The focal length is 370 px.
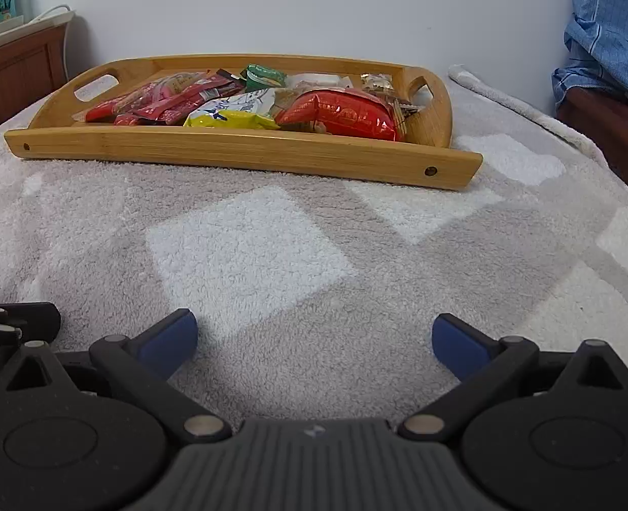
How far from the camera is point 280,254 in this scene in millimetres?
187

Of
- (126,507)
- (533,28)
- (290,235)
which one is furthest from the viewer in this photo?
(533,28)

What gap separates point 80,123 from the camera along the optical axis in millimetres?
288

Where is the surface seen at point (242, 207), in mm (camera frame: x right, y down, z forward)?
(-41, -27, 212)

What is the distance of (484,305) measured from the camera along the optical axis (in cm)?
16.6

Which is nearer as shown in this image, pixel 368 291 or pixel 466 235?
pixel 368 291

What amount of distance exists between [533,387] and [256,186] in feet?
0.618

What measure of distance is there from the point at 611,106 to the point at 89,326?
2.175ft

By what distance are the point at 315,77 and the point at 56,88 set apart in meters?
0.565

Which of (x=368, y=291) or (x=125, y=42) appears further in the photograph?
(x=125, y=42)

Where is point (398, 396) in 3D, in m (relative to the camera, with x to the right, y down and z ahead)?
(0.032, 0.054, 0.135)

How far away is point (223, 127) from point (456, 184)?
157 millimetres

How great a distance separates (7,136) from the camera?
23.7cm

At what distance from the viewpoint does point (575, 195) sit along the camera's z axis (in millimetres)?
246

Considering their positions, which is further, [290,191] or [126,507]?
[290,191]

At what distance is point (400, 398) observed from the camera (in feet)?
0.440

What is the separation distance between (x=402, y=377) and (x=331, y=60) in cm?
37.8

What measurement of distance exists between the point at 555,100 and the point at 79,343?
0.783 m

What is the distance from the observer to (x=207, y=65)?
16.59 inches

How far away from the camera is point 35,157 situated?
252 millimetres

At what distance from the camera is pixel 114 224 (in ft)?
0.652

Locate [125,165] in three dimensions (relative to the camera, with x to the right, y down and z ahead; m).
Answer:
(-0.136, -0.062, 0.244)

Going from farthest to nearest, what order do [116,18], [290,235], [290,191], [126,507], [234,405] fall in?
[116,18]
[290,191]
[290,235]
[234,405]
[126,507]
